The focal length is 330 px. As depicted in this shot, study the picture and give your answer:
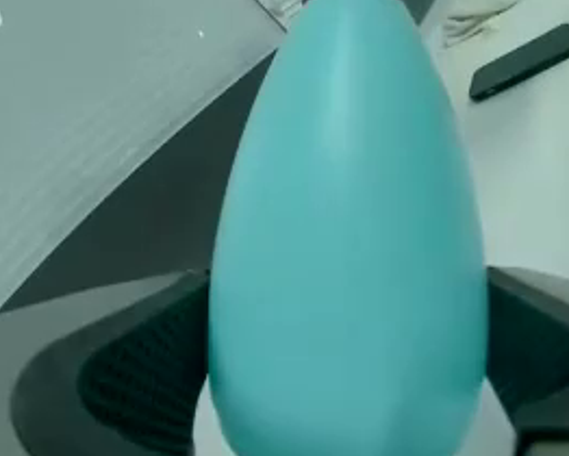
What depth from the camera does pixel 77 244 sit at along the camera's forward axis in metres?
0.432

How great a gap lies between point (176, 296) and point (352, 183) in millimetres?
47

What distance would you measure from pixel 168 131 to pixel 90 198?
17.0 cm

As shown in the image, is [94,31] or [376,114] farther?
[94,31]

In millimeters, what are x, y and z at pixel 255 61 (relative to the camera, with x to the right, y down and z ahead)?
(-72, -345, 636)

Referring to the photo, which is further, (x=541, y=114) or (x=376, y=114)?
(x=541, y=114)

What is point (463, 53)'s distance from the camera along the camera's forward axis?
483mm

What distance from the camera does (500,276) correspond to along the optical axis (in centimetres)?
7.2

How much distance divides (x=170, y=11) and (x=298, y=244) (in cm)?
69.1

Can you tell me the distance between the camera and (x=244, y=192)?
7.6 centimetres

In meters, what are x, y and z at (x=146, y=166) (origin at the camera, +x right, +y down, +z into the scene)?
(-0.208, -0.083, 0.483)

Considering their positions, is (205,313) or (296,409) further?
(205,313)

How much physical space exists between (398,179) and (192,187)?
19.04 inches

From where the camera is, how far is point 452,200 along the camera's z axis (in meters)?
0.064

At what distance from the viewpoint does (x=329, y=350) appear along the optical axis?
6.4 centimetres

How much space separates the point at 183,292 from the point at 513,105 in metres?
0.373

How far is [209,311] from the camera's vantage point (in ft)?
0.286

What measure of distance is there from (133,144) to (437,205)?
55.8cm

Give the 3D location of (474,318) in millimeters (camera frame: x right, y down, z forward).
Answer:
(41, 22, 68)

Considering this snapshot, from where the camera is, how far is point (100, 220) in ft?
1.472

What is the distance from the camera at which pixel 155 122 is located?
54.4cm

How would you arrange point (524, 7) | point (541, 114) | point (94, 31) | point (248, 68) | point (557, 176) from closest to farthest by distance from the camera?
point (557, 176), point (541, 114), point (524, 7), point (94, 31), point (248, 68)

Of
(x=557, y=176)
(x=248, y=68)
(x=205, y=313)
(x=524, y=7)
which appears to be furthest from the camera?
(x=248, y=68)
